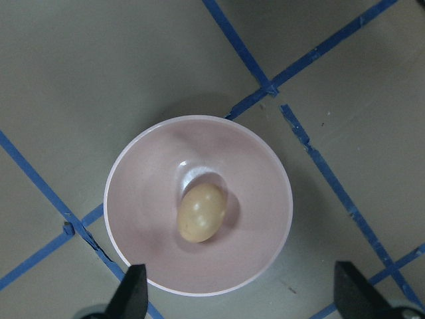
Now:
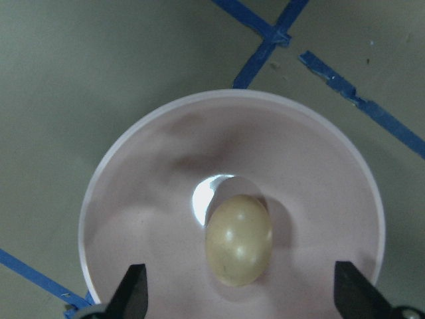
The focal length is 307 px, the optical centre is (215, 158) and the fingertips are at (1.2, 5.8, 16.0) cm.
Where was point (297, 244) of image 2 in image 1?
[239, 226]
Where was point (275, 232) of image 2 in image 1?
[227, 214]
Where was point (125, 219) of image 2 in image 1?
[133, 175]
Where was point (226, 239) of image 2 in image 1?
[194, 208]
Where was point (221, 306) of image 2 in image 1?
[176, 252]
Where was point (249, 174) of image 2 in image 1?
[222, 172]
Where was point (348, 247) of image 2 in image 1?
[268, 236]
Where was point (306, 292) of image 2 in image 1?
[234, 257]
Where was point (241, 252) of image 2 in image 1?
[200, 219]
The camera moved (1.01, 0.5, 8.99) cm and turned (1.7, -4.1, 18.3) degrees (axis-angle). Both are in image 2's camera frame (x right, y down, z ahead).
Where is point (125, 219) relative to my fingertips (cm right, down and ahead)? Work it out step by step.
Match in image 1: (133, 175)
Lens distortion: small
Without the rotation = (133, 175) rotated by (-1.7, 4.1, -18.3) degrees = (166, 205)
Disparity in x = 166 - 125 = 41 px
Pixels from centre = 166 - 215 = -49 px
Depth = (focal length * move right - pixels from centre * move ahead) / disparity = (307 * 1.01 - (-49) * 8.99) / 41 = (310.07 - (-440.51)) / 41 = 750.58 / 41 = 18.3 cm
Right of the camera = (x - centre x) * depth / focal length = (125 - 215) * 18.3 / 307 = -5.4 cm
Down from the camera = (y - centre y) * depth / focal length = (219 - 158) * 18.3 / 307 = 3.6 cm
From the fingertips = (right, down, depth) - fingertips = (-5.4, 3.6, 18.3) - (1.2, 5.8, 16.0) = (-6.6, -2.2, 2.3) cm
Is that point where the fingertips would close? no
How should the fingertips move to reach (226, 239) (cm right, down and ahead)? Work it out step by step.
Match in image 1: (194, 208)
Lens distortion: small
Without the rotation = (194, 208) rotated by (-1.7, 4.1, -18.3) degrees = (234, 218)
Disparity in y = 218 - 239 = -21 px
Pixels from centre = 218 - 158 = 60 px
Depth = (focal length * move down - pixels from centre * move ahead) / disparity = (307 * 0.5 - 60 * 8.99) / (-21) = (153.5 - 539.4) / (-21) = -385.9 / (-21) = 18.4 cm
Right of the camera = (x - centre x) * depth / focal length = (226 - 215) * 18.4 / 307 = 0.7 cm
Down from the camera = (y - centre y) * depth / focal length = (239 - 158) * 18.4 / 307 = 4.9 cm
From the fingertips = (right, down, depth) - fingertips = (0.7, 4.9, 18.4) - (1.2, 5.8, 16.0) = (-0.5, -0.9, 2.4) cm
Is that point where the fingertips would close? no
